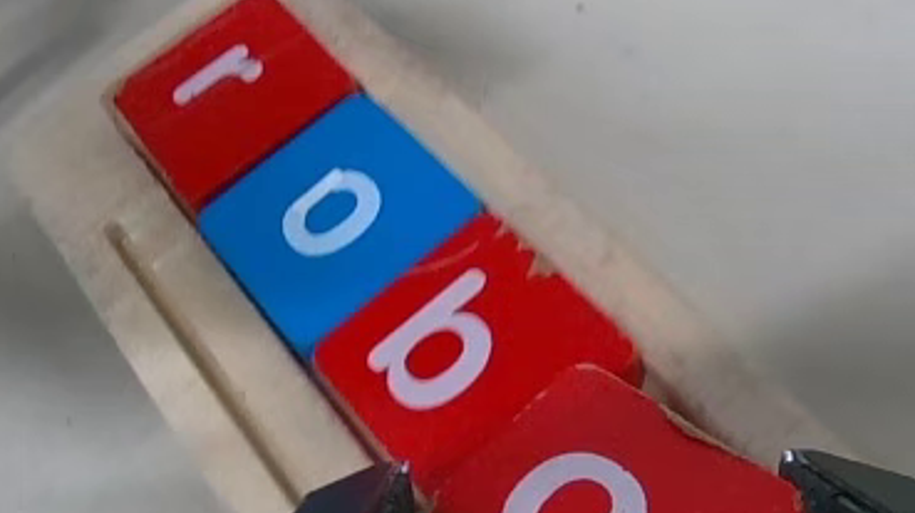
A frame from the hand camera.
Could you tell me the width of the blue block?
3.2cm
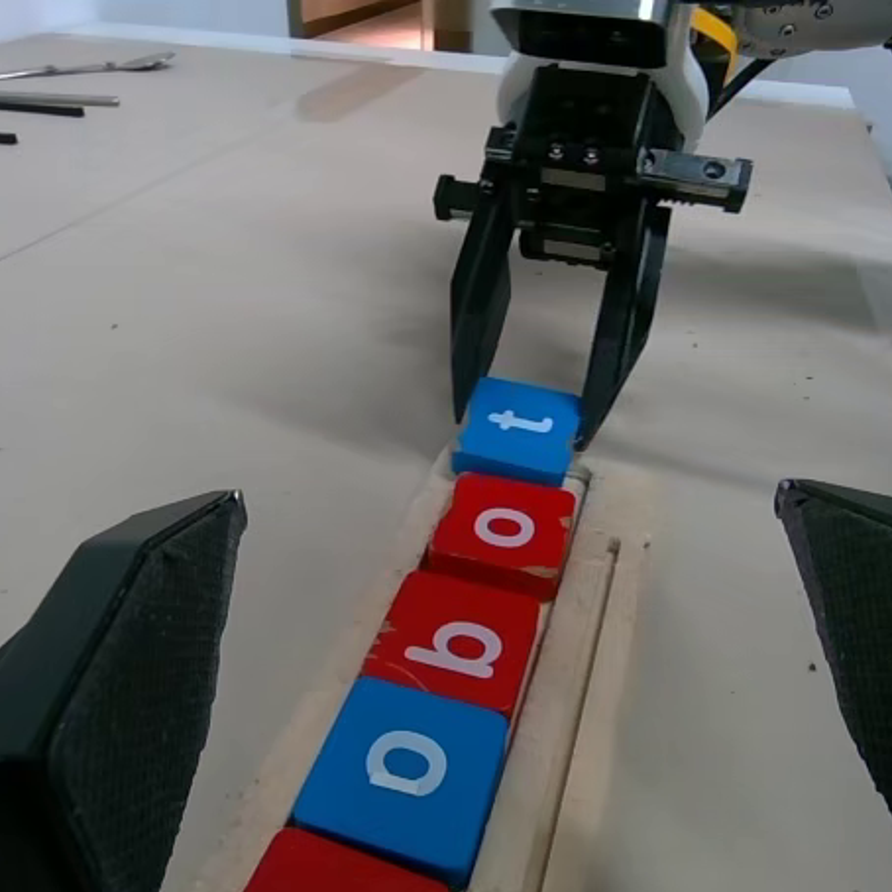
Could you tell me the width of the small blue block at (x=405, y=771)?
3.1cm
